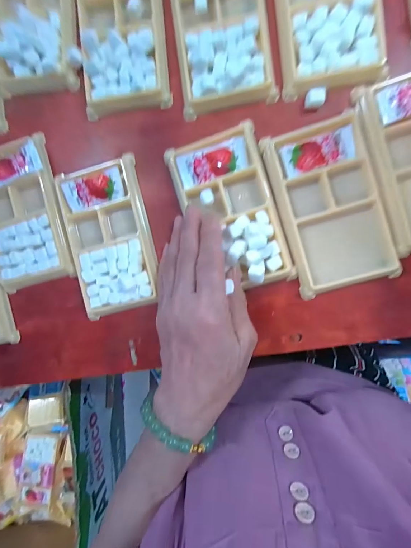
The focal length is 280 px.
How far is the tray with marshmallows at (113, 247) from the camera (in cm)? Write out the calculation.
Endpoints: (93, 166), (128, 309)
Actual size ≈ 13.4 cm
Apparent size = sqrt((128 - 93)^2 + (309 - 166)^2) = 147 px
Depth = focal length * actual size / apparent size = 280 * 13.4 / 147 = 25.5 cm
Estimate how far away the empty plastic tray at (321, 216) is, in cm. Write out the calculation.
Endpoints: (306, 126), (353, 284)
Actual size ≈ 13.4 cm
Apparent size = sqrt((353 - 306)^2 + (284 - 126)^2) = 165 px
Depth = focal length * actual size / apparent size = 280 * 13.4 / 165 = 22.7 cm
